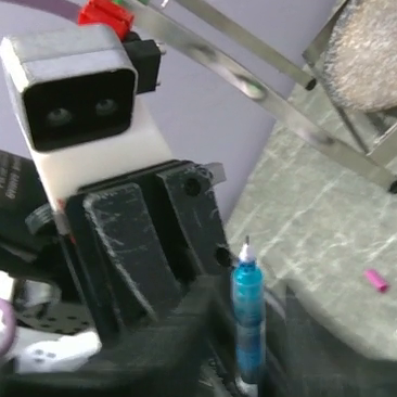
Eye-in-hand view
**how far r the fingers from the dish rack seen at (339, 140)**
~13 inches

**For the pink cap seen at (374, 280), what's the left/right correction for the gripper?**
Right: 5 inches

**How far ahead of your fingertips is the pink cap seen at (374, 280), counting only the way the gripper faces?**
~8 inches

